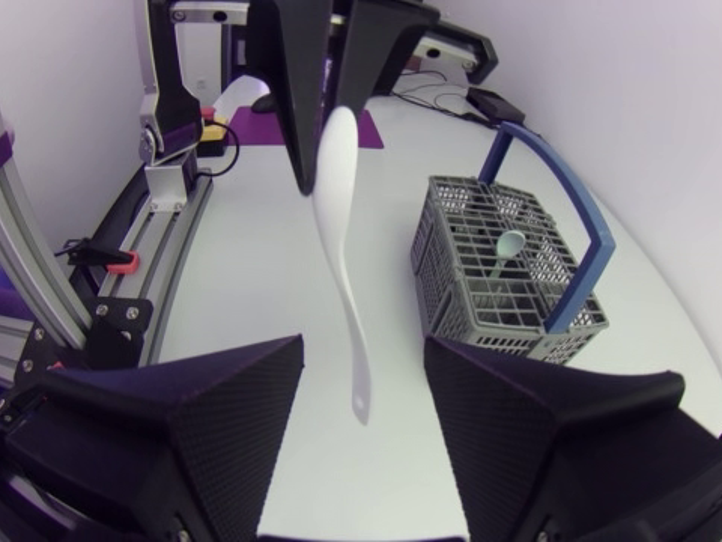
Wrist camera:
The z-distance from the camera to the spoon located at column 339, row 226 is 3.9 in.
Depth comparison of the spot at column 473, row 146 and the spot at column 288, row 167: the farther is the spot at column 473, row 146.
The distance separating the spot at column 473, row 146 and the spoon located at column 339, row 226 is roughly 31.2 in.
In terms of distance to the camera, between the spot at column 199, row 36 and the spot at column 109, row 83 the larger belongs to the spot at column 199, row 36.
